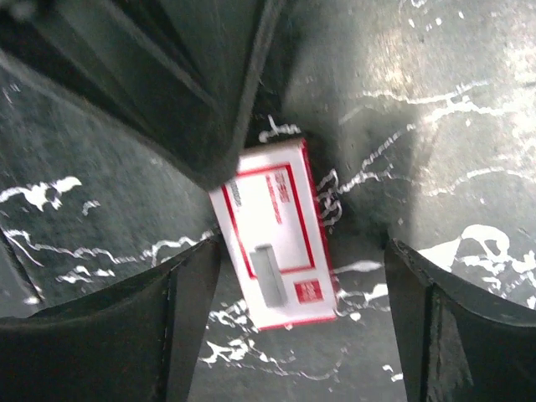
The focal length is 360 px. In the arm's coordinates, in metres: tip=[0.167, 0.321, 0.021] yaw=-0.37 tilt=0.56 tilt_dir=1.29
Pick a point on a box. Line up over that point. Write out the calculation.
Box: at (265, 207)
Spot straight below the gripper: (299, 247)
Offset right in the picture ≈ -0.012 m
Offset up in the picture ≈ 0.020 m
Picture right, in the arm's axes = (cos(yaw), sin(yaw)) = (cos(-0.37), sin(-0.37)) = (0.932, -0.362)
Picture up, in the arm's axes = (-sin(yaw), cos(yaw)) = (0.362, 0.932)
Move = offset right · picture right + offset up · picture up = -0.012 · (0.932, -0.362) + 0.020 · (0.362, 0.932) = (-0.004, 0.023) m
Target = tip + move = (0.167, 0.321) + (-0.004, 0.023) = (0.163, 0.344) m
Length of the move = √((-0.004)² + 0.023²) = 0.023 m
Lined up to begin with (within 0.02 m)? 0.023 ≥ 0.02, so no
